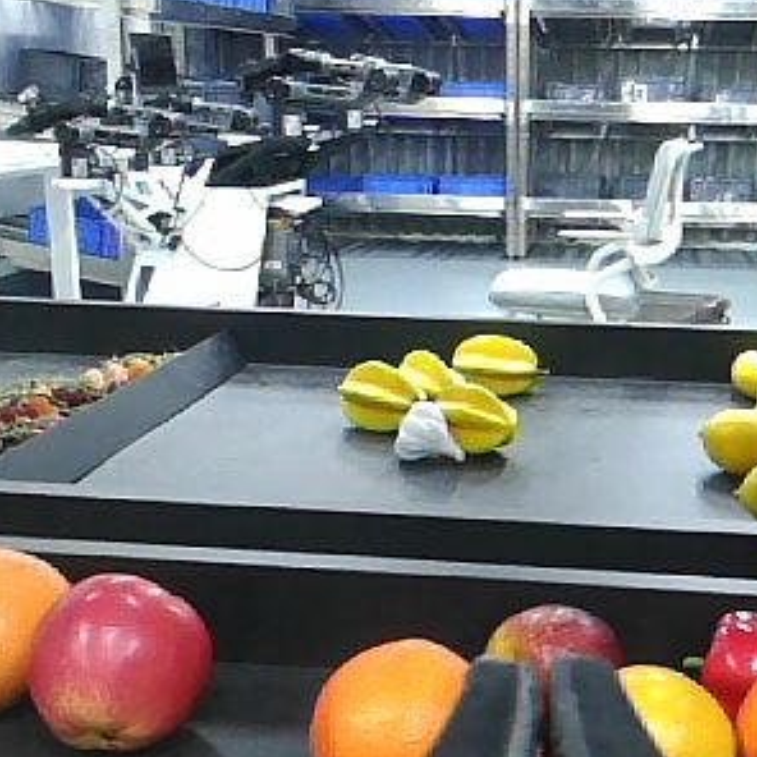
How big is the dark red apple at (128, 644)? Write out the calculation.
Real span: about 9.1 cm
Opposite edges: (78, 745), (157, 587)
Apparent span = sqrt((157 - 78)^2 + (745 - 587)^2) = 177 px
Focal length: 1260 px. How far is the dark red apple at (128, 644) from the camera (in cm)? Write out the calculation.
Depth = focal length * real span / apparent span = 1260 * 9.1 / 177 = 64.8 cm
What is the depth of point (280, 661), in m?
0.806
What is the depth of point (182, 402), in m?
1.392
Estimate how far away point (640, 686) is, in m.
0.624
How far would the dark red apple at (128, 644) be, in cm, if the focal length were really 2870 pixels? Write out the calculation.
Depth = focal length * real span / apparent span = 2870 * 9.1 / 177 = 147.6 cm
